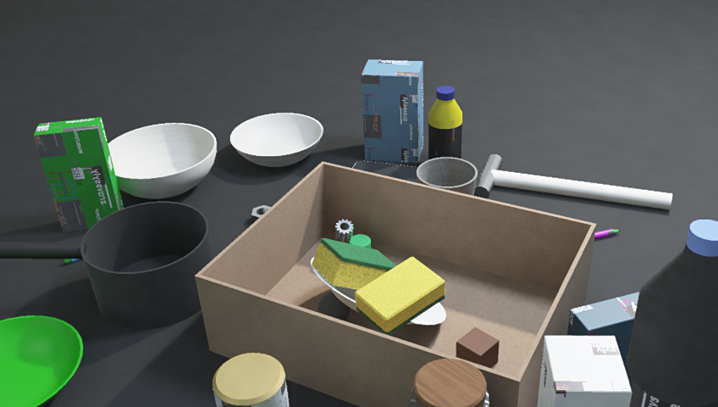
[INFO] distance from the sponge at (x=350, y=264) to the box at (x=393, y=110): 46 centimeters
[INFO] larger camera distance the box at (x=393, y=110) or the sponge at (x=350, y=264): The box
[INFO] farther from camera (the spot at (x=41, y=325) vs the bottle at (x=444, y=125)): The bottle at (x=444, y=125)
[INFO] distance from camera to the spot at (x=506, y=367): 94 centimeters
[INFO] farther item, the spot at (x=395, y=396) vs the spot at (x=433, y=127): The spot at (x=433, y=127)
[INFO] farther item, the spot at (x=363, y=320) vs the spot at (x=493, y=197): The spot at (x=493, y=197)
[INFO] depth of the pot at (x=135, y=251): 115 centimeters
